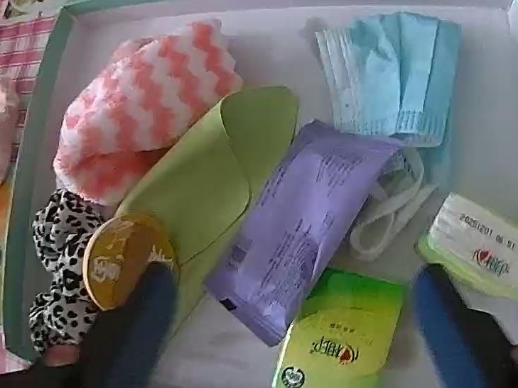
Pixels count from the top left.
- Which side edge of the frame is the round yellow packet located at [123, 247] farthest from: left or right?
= right
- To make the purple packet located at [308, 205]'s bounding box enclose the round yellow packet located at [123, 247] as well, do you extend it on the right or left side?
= left
